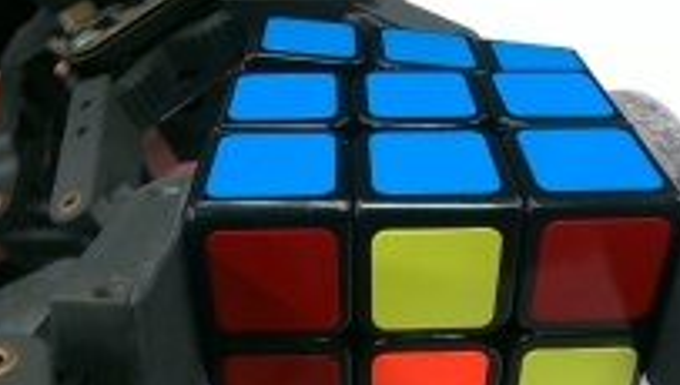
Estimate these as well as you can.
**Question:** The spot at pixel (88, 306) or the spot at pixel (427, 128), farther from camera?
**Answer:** the spot at pixel (427, 128)

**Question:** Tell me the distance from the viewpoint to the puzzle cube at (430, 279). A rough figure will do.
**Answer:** roughly 0.08 metres

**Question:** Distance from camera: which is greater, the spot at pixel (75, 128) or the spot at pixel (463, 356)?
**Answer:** the spot at pixel (75, 128)

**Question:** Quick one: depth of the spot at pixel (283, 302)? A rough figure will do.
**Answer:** roughly 0.08 metres

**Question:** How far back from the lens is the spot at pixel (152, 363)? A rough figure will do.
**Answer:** roughly 0.07 metres

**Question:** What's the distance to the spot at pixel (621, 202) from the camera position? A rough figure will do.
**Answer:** roughly 0.08 metres

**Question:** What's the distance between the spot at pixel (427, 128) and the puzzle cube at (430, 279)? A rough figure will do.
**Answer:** roughly 0.02 metres

